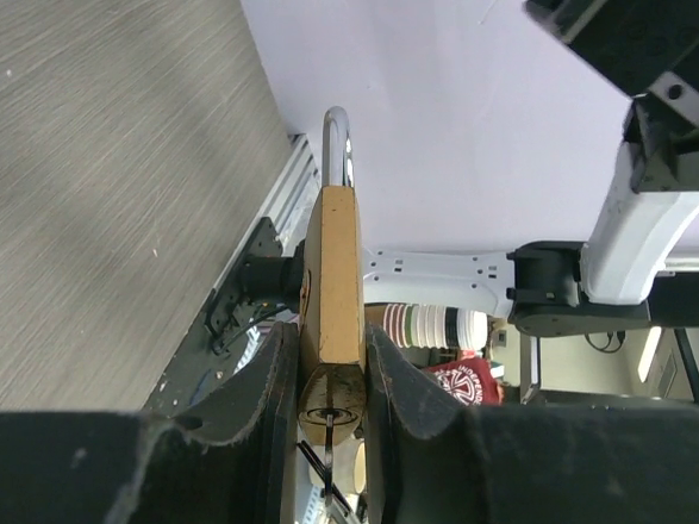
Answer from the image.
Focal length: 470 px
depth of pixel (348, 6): 64.7 centimeters
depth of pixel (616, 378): 415.0 centimeters
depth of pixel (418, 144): 78.2 centimeters
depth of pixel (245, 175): 63.8 centimeters
